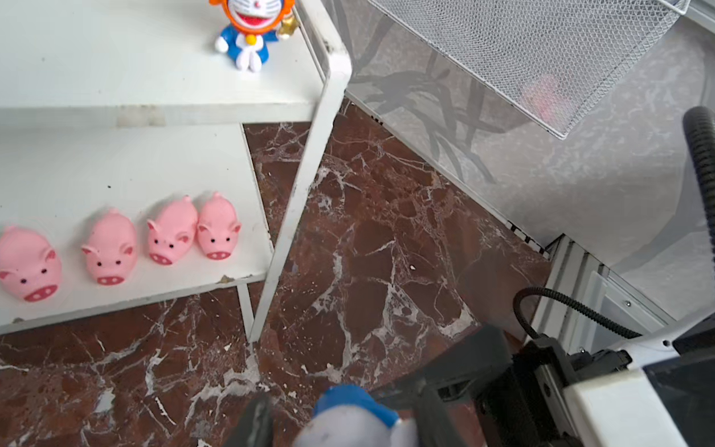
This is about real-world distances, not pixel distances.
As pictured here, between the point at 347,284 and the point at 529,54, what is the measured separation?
406 millimetres

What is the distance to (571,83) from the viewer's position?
1.711 feet

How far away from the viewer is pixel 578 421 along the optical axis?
4.97 inches

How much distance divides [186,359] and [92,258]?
195 millimetres

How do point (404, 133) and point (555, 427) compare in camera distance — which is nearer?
point (555, 427)

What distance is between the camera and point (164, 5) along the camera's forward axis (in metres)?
0.186

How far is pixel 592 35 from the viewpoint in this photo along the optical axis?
1.643 feet

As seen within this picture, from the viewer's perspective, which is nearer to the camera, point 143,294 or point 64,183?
point 143,294

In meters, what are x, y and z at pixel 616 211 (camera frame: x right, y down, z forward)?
(0.421, -0.021, 0.642)

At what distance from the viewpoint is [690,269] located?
0.629 meters

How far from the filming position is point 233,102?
0.167 metres

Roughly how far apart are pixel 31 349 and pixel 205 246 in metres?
0.239

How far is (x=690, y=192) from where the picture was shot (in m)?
0.569

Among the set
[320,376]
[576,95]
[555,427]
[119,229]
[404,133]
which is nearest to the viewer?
[555,427]

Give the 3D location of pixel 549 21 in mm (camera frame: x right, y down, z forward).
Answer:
(262, -260, 515)

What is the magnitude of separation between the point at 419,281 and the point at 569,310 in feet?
0.845

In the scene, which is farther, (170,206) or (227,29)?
(170,206)

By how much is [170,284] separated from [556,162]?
61.4cm

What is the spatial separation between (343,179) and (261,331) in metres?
0.263

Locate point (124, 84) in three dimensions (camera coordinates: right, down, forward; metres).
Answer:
(-0.097, -0.054, 0.152)

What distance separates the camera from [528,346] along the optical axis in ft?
0.686

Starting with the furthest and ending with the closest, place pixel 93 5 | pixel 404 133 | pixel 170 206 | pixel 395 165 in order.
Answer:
pixel 404 133 → pixel 395 165 → pixel 170 206 → pixel 93 5

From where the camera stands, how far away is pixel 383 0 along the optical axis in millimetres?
557
